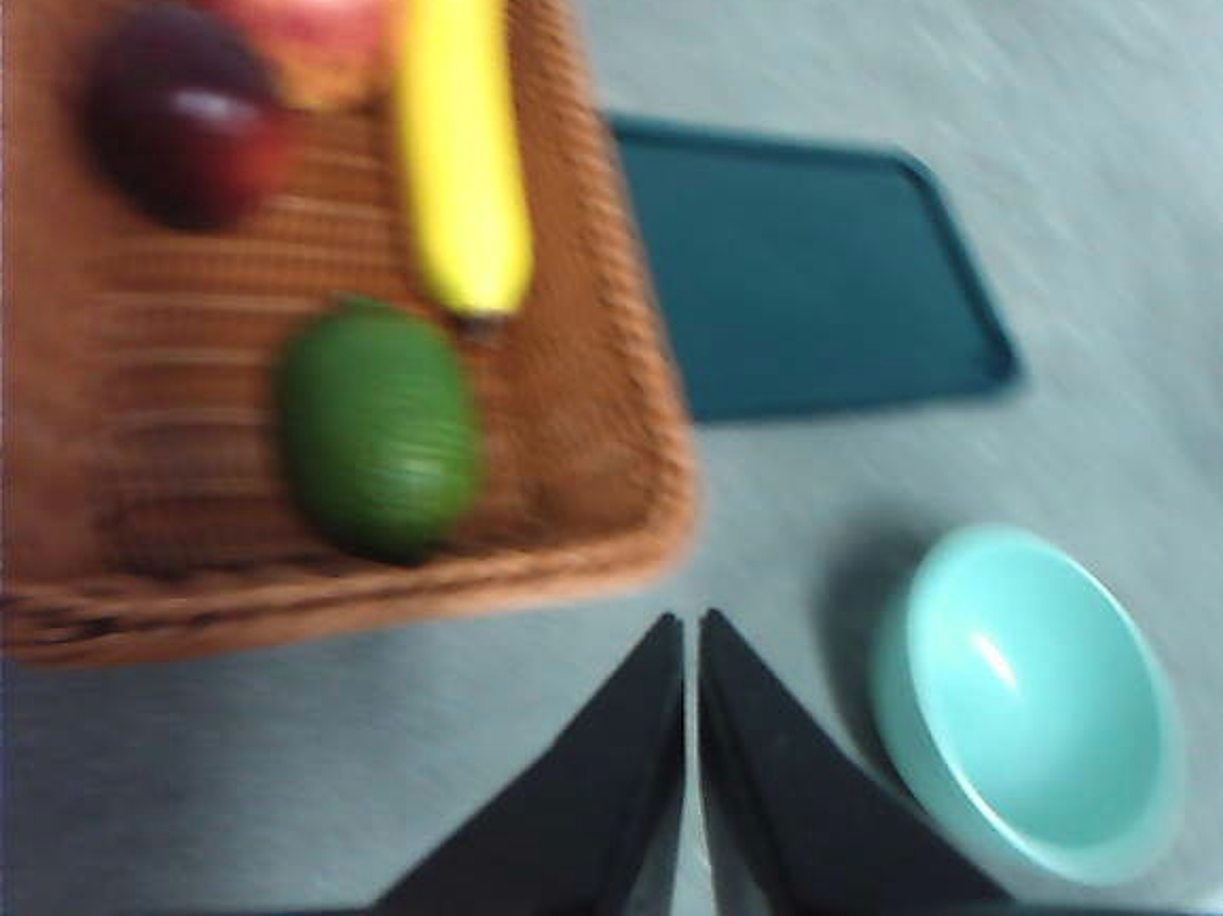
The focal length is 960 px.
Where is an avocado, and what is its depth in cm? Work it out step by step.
Location: (381, 428)
Edges: (276, 430), (481, 430)
Size in pixels = 481 − 276 = 205 px
Physical size ≈ 5.8 cm
Depth = focal length × physical size ÷ size in pixels = 960 × 5.8 ÷ 205 = 27.2 cm
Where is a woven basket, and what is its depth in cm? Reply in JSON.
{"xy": [612, 534], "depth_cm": 29.6}
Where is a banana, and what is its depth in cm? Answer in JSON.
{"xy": [464, 111], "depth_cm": 35.3}
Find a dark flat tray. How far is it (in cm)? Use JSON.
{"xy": [792, 273], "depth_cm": 47.5}
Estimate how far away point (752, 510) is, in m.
0.393
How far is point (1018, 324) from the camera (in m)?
0.545
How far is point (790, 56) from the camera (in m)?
0.568
